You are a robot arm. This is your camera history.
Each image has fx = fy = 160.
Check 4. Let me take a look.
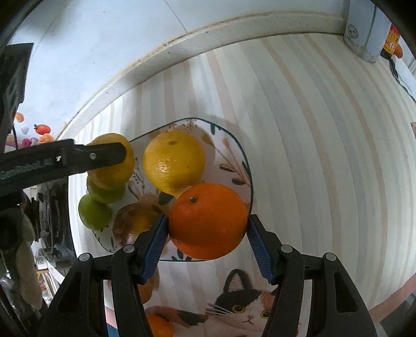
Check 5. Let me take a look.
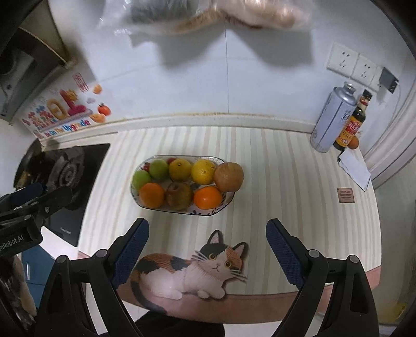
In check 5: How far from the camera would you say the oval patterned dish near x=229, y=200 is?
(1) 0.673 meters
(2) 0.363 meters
2
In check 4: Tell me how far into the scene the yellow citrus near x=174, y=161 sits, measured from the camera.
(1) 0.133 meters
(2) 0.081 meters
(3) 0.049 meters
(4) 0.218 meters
1
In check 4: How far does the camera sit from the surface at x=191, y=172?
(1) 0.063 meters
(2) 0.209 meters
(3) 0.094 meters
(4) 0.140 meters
4
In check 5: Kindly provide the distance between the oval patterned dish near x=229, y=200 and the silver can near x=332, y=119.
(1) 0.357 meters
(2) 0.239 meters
1
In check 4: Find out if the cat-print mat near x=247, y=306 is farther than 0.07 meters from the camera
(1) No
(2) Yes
2
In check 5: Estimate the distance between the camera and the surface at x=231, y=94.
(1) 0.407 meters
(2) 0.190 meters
1
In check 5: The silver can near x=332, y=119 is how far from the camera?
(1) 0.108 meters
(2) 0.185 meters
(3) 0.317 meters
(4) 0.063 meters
3
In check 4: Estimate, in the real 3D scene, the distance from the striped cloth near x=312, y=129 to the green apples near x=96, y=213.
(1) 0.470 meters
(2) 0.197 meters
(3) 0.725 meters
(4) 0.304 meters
4
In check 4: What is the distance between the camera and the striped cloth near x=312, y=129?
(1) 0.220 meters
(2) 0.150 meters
2
